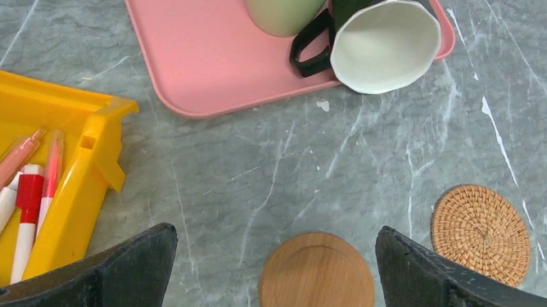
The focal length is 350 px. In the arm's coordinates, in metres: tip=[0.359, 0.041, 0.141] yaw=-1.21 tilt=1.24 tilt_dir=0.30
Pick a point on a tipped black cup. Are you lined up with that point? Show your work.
Tipped black cup: pixel (375, 38)
Where the gripper would land if it went straight down: (247, 268)
Error right in the image ≈ 0.099 m
Error up in the image ≈ 0.198 m
Image right, in the arm's axes = (cos(yaw), sin(yaw)) = (cos(-1.21), sin(-1.21)) = (0.353, -0.936)
Image up, in the arm's axes = (-sin(yaw), cos(yaw)) = (0.936, 0.353)
Move = error right · image right + error up · image up = 0.099 · (0.353, -0.936) + 0.198 · (0.936, 0.353) = (0.220, -0.023) m
New position = tip + move = (0.359, 0.041) + (0.220, -0.023) = (0.579, 0.018) m
Length of the move = √(0.220² + (-0.023)²) = 0.221 m
Lined up (within 0.02 m)? 0.221 ≥ 0.02, so no
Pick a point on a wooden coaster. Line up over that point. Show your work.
Wooden coaster: pixel (317, 291)
Where the gripper would land if it went straight down: (247, 268)
Error right in the image ≈ 0.054 m
Error up in the image ≈ -0.016 m
Image right, in the arm's axes = (cos(yaw), sin(yaw)) = (cos(-1.21), sin(-1.21)) = (0.353, -0.936)
Image up, in the arm's axes = (-sin(yaw), cos(yaw)) = (0.936, 0.353)
Move = error right · image right + error up · image up = 0.054 · (0.353, -0.936) + (-0.016) · (0.936, 0.353) = (0.004, -0.056) m
New position = tip + move = (0.359, 0.041) + (0.004, -0.056) = (0.363, -0.015) m
Length of the move = √(0.004² + (-0.056)²) = 0.056 m
Lined up before the move (within 0.02 m)? 0.056 ≥ 0.02, so no
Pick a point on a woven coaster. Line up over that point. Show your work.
Woven coaster: pixel (481, 233)
Where the gripper would land if it went straight down: (247, 268)
Error right in the image ≈ 0.206 m
Error up in the image ≈ 0.037 m
Image right, in the arm's axes = (cos(yaw), sin(yaw)) = (cos(-1.21), sin(-1.21)) = (0.353, -0.936)
Image up, in the arm's axes = (-sin(yaw), cos(yaw)) = (0.936, 0.353)
Move = error right · image right + error up · image up = 0.206 · (0.353, -0.936) + 0.037 · (0.936, 0.353) = (0.107, -0.180) m
New position = tip + move = (0.359, 0.041) + (0.107, -0.180) = (0.466, -0.139) m
Length of the move = √(0.107² + (-0.180)²) = 0.209 m
Lined up before the move (within 0.02 m)? 0.209 ≥ 0.02, so no
